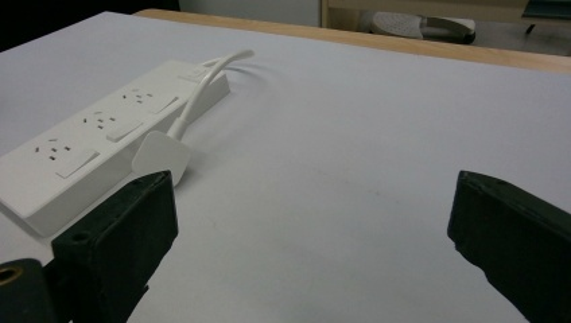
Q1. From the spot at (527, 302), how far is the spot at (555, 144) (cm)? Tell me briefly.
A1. About 24 centimeters.

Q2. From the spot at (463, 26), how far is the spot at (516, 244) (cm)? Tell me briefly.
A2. About 201 centimeters.

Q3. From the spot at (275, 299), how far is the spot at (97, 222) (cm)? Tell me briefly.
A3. About 12 centimeters.

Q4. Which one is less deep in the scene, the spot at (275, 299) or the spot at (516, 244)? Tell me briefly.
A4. The spot at (516, 244), it seems.

